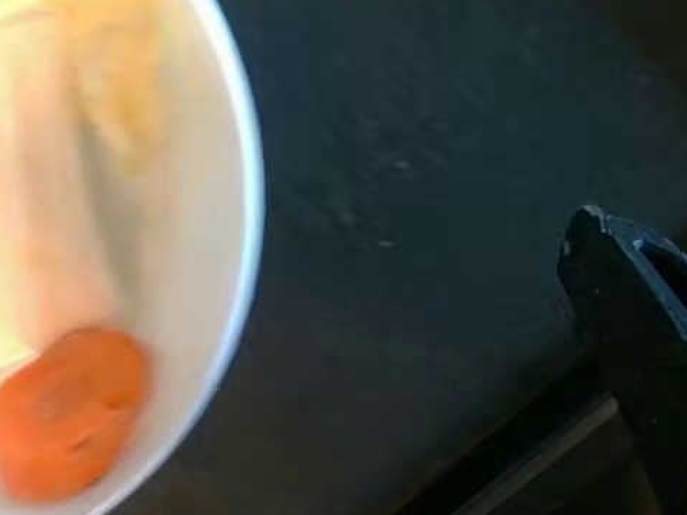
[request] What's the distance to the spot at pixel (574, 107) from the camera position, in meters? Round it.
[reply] Around 0.18 meters.
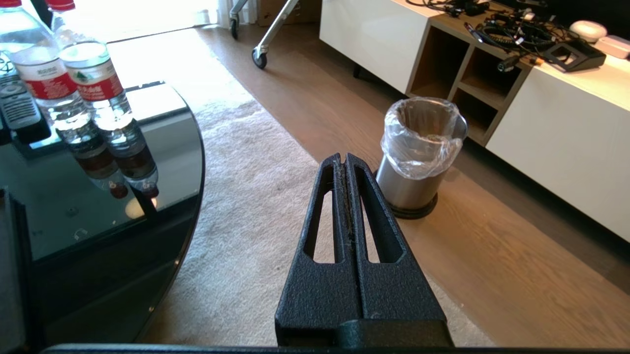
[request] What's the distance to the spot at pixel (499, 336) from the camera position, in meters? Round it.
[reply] Around 0.80 meters.
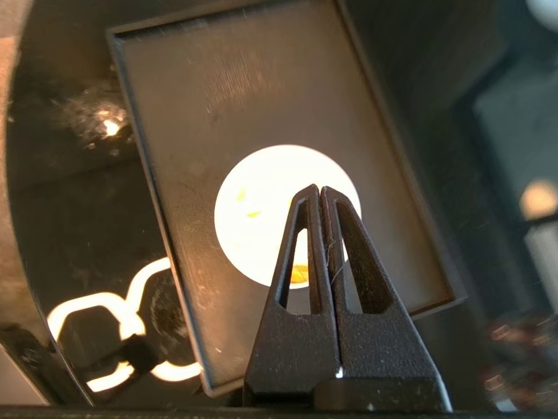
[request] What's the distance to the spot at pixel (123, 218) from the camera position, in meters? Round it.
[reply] Around 0.35 meters.
